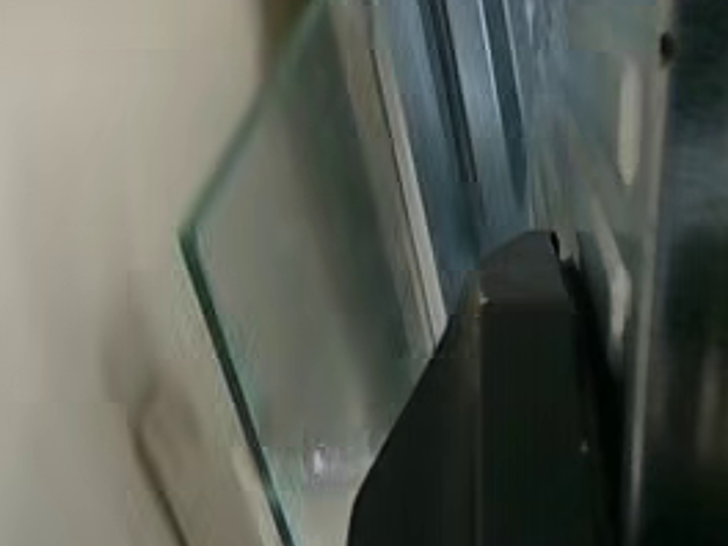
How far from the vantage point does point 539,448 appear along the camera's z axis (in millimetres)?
64

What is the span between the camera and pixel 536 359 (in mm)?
69

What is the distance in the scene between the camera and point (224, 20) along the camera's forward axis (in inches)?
10.36

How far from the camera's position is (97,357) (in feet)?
0.69

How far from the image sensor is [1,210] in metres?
0.18

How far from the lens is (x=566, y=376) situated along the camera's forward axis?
0.224ft

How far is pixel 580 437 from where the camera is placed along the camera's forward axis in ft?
0.21
